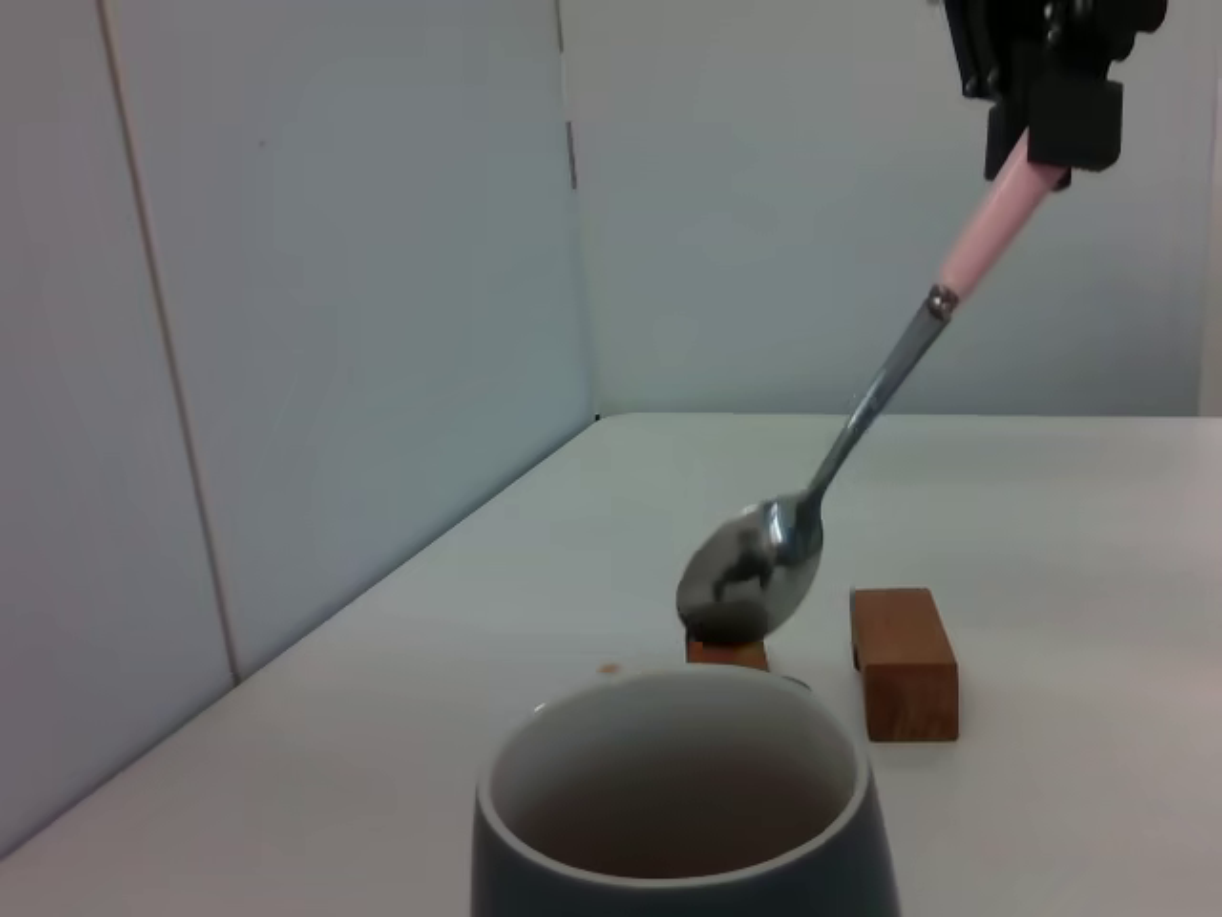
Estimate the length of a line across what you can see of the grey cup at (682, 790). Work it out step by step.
Real span: about 7.5 cm
Opposite edges: (478, 790), (875, 790)
Apparent span = 875 - 478 = 397 px
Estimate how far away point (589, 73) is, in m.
0.76
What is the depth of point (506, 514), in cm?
64.6
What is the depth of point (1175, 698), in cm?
39.9
